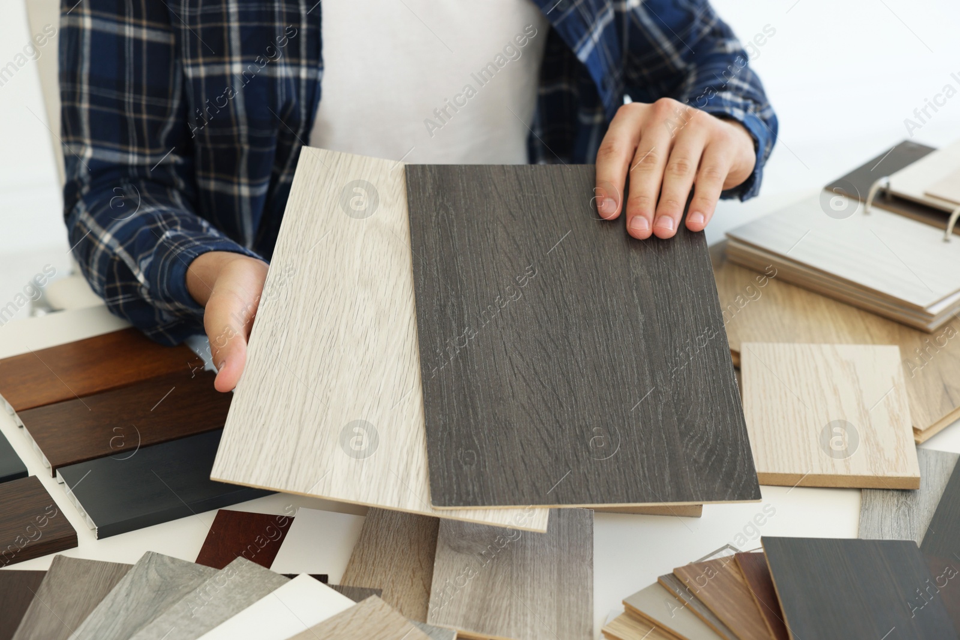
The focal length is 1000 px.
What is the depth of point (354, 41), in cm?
107.5
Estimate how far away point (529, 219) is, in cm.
81.5
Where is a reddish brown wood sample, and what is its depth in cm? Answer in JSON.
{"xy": [127, 418], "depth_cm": 86.6}
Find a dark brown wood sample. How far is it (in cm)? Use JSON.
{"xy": [567, 349], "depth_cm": 74.4}
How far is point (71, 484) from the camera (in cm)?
79.5
